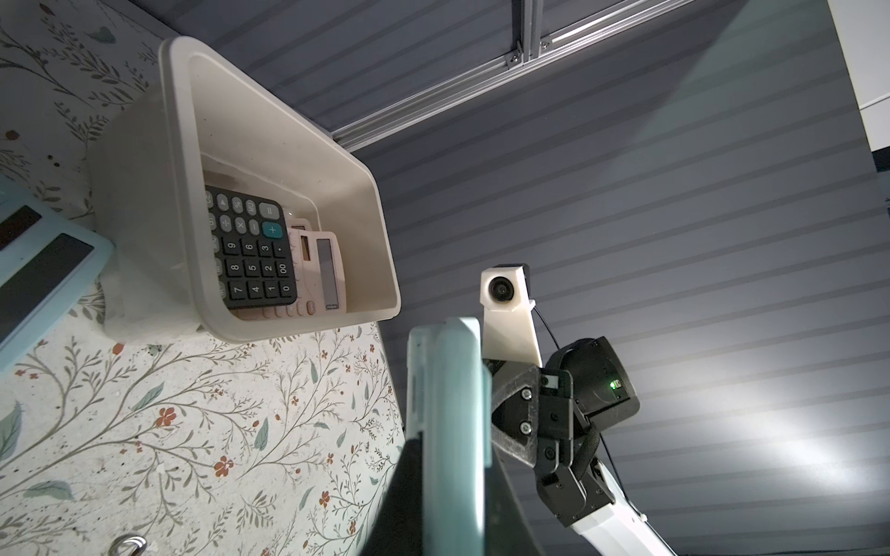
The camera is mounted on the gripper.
Measured left/right from the fingertips, the storage box at pixel 208,128 sits 0.228 m to the left.
The black calculator at pixel 245,218 lies to the gripper's left.
To be level with the storage box at pixel 208,128, the gripper must still advance 0.269 m.
